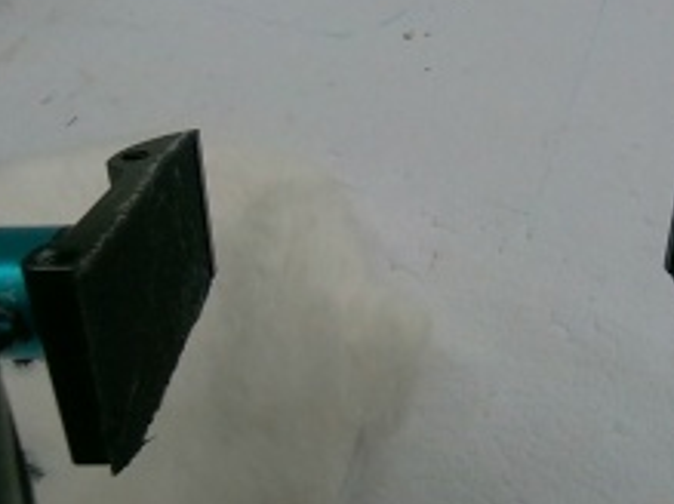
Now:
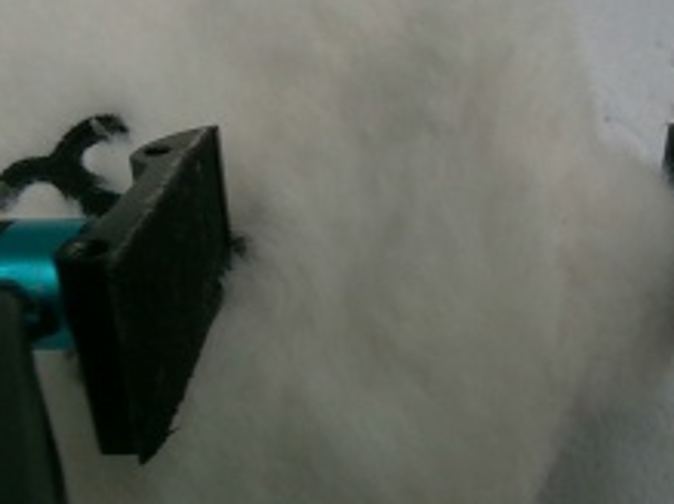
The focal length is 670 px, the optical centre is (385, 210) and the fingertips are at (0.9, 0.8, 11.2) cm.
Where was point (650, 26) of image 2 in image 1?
[417, 201]
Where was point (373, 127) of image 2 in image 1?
[226, 278]
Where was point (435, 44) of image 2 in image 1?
[264, 220]
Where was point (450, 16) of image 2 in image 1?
[274, 202]
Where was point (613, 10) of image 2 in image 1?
[392, 193]
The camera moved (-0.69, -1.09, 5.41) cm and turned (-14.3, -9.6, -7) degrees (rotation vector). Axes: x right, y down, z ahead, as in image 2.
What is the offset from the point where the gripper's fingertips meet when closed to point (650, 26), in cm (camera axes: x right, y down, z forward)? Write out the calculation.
Match in image 1: (417, 201)
Lens distortion: small
Corrected for the turn = (417, 201) rotated by (14.3, 9.6, 7) degrees = (547, 39)
Shift in x = 547 - 650 = -103 px
Pixels from centre = 547 - 385 = 162 px
Depth = (focal length × move right - pixels from centre × move ahead) / shift = (670 × (-0.69) - 162 × 5.41) / (-103) = (-462.3 - 876.42) / (-103) = -1338.72 / (-103) = 13.0 cm
Right of the camera = (x - centre x) × depth / focal length = (650 - 385) × 13.0 / 670 = 5.1 cm
Down from the camera = (y - centre y) × depth / focal length = (26 - 210) × 13.0 / 670 = -3.6 cm
From the fingertips = (right, down, depth) - fingertips = (5.1, -3.6, 13.0) - (0.9, 0.8, 11.2) = (4.2, -4.4, 1.8) cm
If I closed now, would that point be between the fingertips? no
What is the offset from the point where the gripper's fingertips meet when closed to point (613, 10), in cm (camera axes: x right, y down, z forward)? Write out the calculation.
Match in image 1: (392, 193)
Lens distortion: small
Corrected for the turn = (392, 193) rotated by (14.3, 9.6, 7) degrees = (521, 27)
Shift in x = 521 - 613 = -92 px
Pixels from centre = 521 - 385 = 136 px
Depth = (focal length × move right - pixels from centre × move ahead) / shift = (670 × (-0.69) - 136 × 5.41) / (-92) = (-462.3 - 735.76) / (-92) = -1198.06 / (-92) = 13.0 cm
Right of the camera = (x - centre x) × depth / focal length = (613 - 385) × 13.0 / 670 = 4.4 cm
Down from the camera = (y - centre y) × depth / focal length = (10 - 210) × 13.0 / 670 = -3.9 cm
From the fingertips = (right, down, depth) - fingertips = (4.4, -3.9, 13.0) - (0.9, 0.8, 11.2) = (3.5, -4.7, 1.8) cm
If I closed now, would that point be between the fingertips? no
